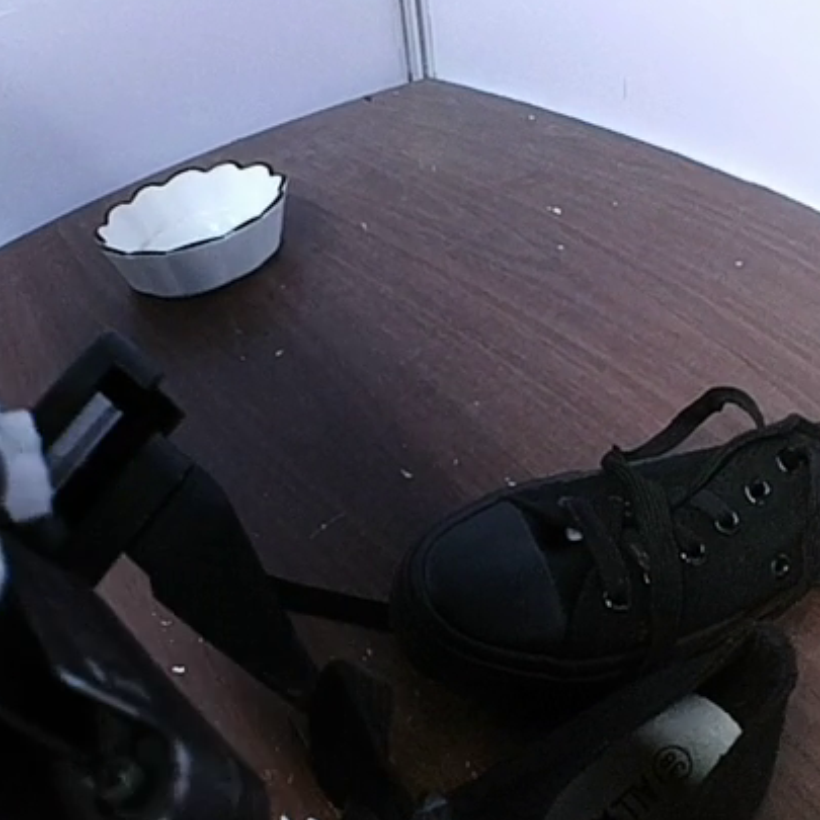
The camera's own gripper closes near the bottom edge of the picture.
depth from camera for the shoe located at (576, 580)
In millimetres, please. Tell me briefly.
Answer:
209 millimetres or so.
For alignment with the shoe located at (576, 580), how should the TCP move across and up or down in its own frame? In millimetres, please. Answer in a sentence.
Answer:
Move 58 millimetres to the right and 35 millimetres down.
